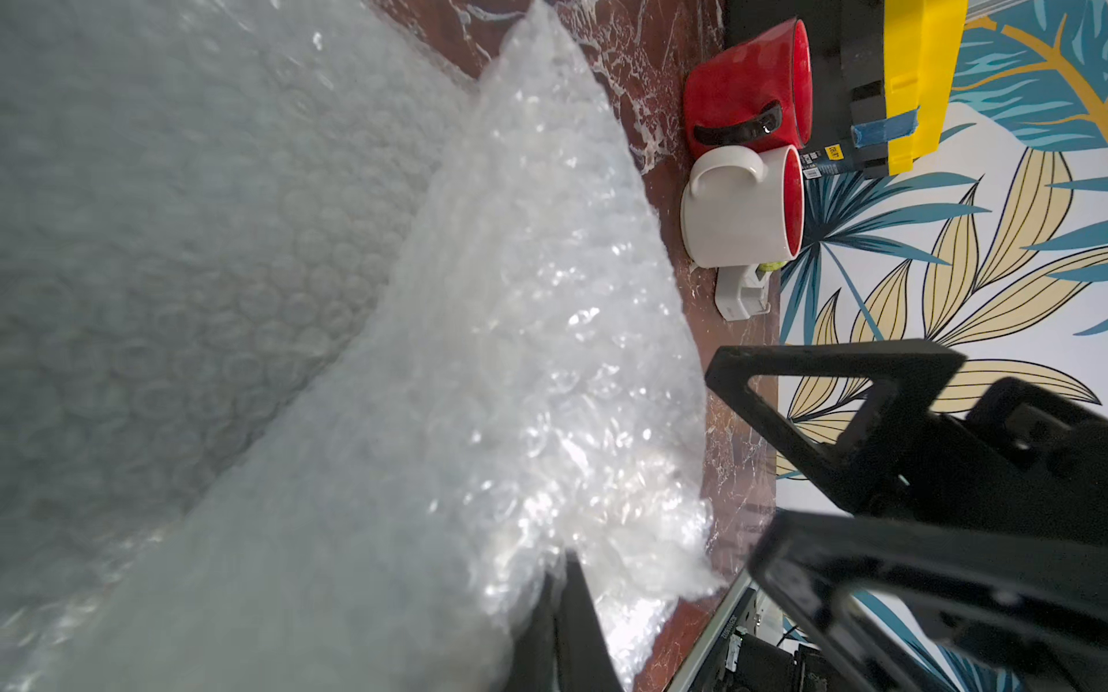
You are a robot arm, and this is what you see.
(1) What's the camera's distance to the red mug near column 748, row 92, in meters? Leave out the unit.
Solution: 0.30
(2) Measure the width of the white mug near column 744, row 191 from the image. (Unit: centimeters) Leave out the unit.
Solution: 11
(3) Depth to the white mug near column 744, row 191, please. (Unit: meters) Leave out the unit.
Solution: 0.30
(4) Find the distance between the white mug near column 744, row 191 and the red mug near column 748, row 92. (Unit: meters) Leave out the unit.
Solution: 0.07
